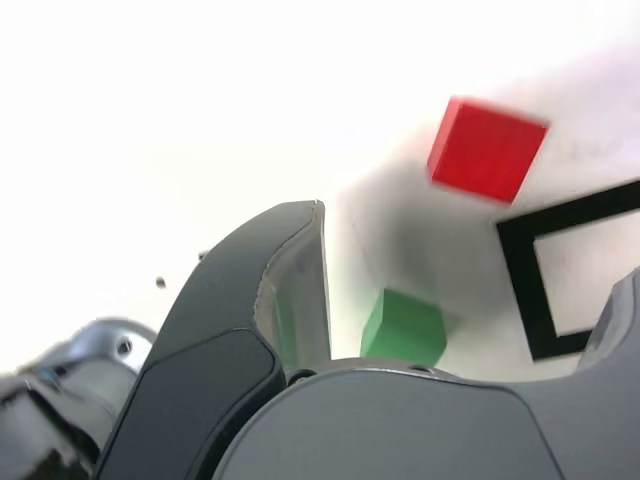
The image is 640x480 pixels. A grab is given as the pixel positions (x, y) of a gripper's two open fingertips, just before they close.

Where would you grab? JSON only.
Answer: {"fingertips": [[461, 212], [502, 67]]}

